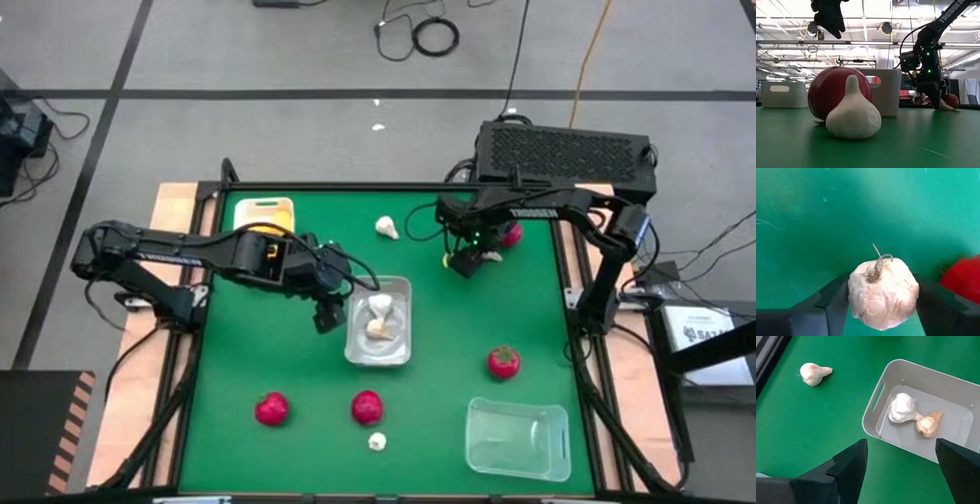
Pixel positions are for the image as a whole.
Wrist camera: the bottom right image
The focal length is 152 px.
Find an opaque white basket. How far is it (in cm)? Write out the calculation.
Location: (979, 395)
Edges: (920, 456), (948, 374)
Span in the image = sqrt((948 - 920)^2 + (456 - 374)^2) = 87 px
True span: about 15.5 cm
Distance = focal length * true span / span in the image = 152 * 15.5 / 87 = 27.1 cm
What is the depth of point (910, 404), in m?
0.264
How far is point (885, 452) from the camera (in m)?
0.303
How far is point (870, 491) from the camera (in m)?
0.289
